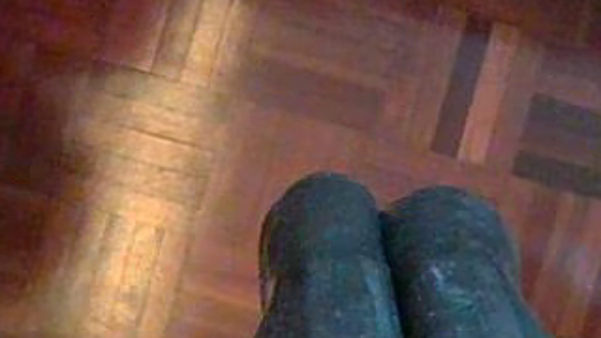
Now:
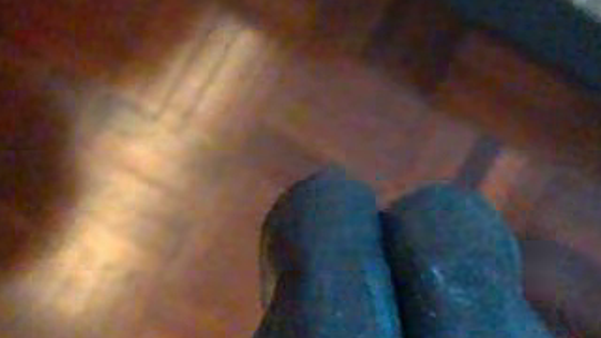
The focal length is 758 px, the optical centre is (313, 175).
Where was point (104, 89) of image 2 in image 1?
[93, 56]
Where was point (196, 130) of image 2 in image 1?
[192, 77]
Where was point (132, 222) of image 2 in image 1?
[150, 180]
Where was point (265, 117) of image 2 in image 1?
[256, 48]
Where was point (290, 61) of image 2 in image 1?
out of view
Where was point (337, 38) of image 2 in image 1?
out of view
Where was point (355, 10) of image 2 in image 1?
out of view
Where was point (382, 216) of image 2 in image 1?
on the gripper
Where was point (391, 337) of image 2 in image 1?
on the gripper
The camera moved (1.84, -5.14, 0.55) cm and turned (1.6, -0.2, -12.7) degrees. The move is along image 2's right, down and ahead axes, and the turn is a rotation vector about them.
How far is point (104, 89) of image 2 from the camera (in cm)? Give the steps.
Same point in image 1: (93, 56)
Lens distortion: small
Corrected for the turn = (93, 56) rotated by (-1.6, 0.2, 12.7) degrees = (126, 33)
Disparity in y = 33 - 89 = -56 px
Pixels from centre = 33 - 175 = -142 px
Depth = (focal length · move down - pixels from centre · move ahead) / disparity = (758 · (-5.14) - (-142) · 0.55) / (-56) = (-3896.12 - (-78.1)) / (-56) = -3818.02 / (-56) = 68.2 cm
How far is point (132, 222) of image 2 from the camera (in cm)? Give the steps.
Same point in image 1: (150, 180)
Lens distortion: small
Corrected for the turn = (150, 180) rotated by (-1.6, 0.2, 12.7) degrees = (153, 165)
Disparity in y = 165 - 222 = -57 px
Pixels from centre = 165 - 175 = -10 px
Depth = (focal length · move down - pixels from centre · move ahead) / disparity = (758 · (-5.14) - (-10) · 0.55) / (-57) = (-3896.12 - (-5.5)) / (-57) = -3890.62 / (-57) = 68.3 cm
